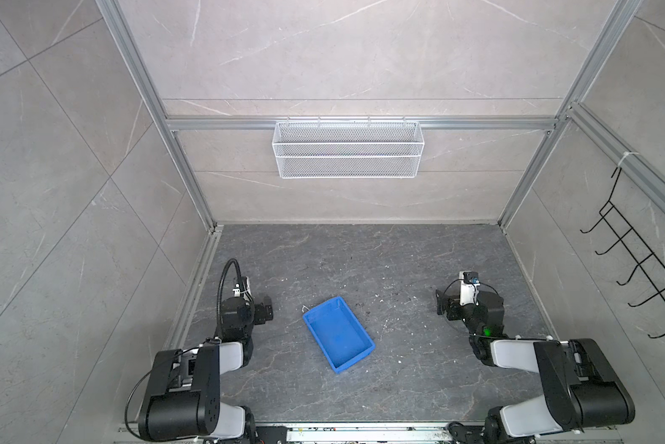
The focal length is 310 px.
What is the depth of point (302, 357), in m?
0.892
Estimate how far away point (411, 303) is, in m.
1.007
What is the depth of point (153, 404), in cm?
44.0
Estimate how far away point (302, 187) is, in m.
1.142
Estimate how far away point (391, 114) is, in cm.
93.6
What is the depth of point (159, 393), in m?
0.447
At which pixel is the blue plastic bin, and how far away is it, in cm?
(333, 325), 94.1 cm
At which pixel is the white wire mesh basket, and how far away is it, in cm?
(318, 146), 92.8 cm
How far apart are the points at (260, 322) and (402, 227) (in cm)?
65.6
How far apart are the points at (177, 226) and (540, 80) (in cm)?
119.4
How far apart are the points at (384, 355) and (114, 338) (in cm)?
69.8
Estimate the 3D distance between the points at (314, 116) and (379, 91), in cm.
20.2
